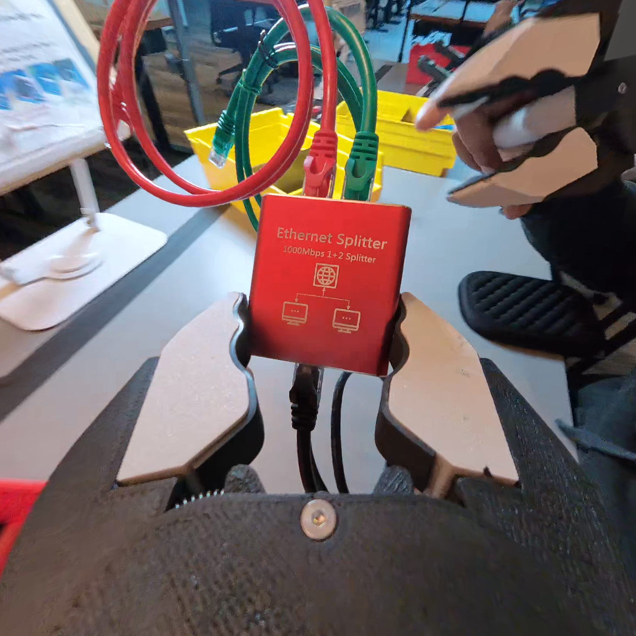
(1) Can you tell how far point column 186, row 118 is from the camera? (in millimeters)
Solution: 2645
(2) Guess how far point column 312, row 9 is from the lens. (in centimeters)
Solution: 11
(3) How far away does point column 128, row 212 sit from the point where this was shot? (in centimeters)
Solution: 54
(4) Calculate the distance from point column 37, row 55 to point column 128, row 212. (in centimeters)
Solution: 24
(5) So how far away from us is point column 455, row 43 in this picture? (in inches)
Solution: 82
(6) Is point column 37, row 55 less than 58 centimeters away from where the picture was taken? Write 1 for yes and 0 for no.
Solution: 1
